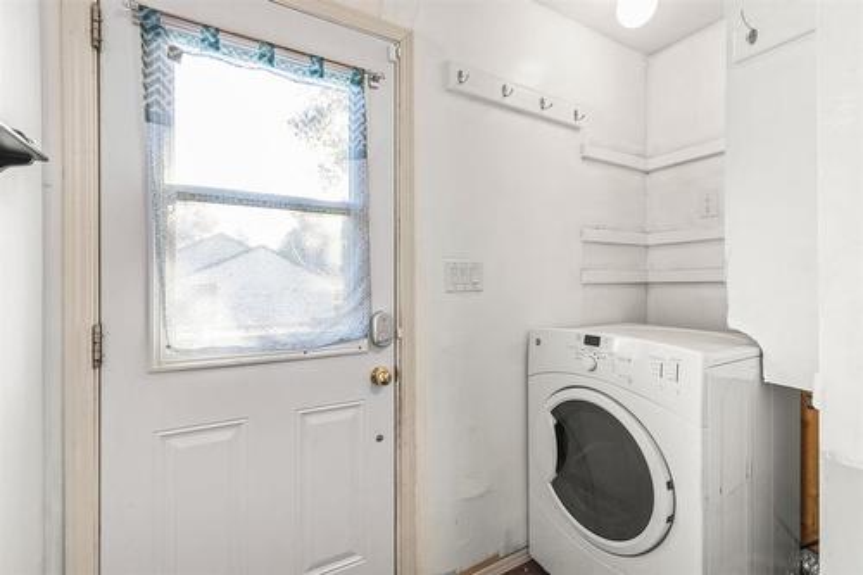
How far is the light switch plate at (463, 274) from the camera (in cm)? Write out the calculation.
Opposite edges: (444, 276), (482, 276)
Real span ≈ 15.0 cm
Span in the image = 482 - 444 = 38 px
Focal length ≈ 440 px
Depth = focal length × real span / span in the image = 440 × 15.0 / 38 = 173.7 cm
